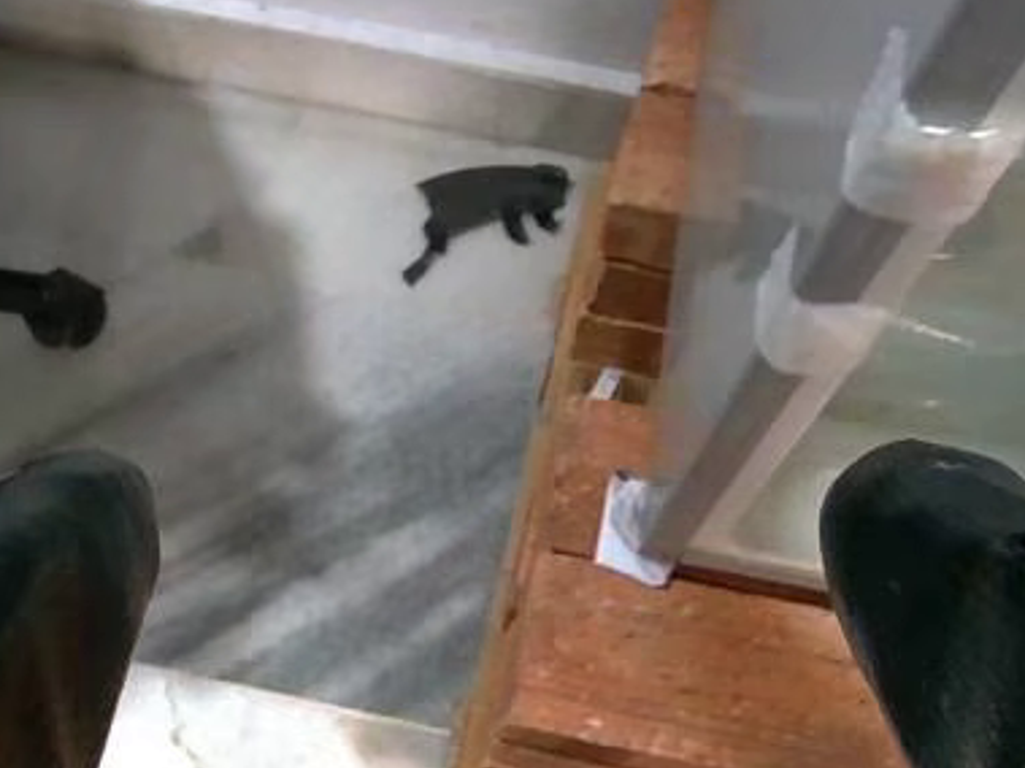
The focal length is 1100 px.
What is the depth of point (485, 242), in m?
0.856
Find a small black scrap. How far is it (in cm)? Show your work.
Position in the image: (488, 209)
Edges: (423, 231), (570, 177)
Size in pixels = sqrt((570 - 423)^2 + (231 - 177)^2) = 157 px
Actual size ≈ 12.8 cm
Distance = focal length * actual size / size in pixels = 1100 * 12.8 / 157 = 89.7 cm
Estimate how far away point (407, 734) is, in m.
0.715
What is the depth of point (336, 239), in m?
0.856
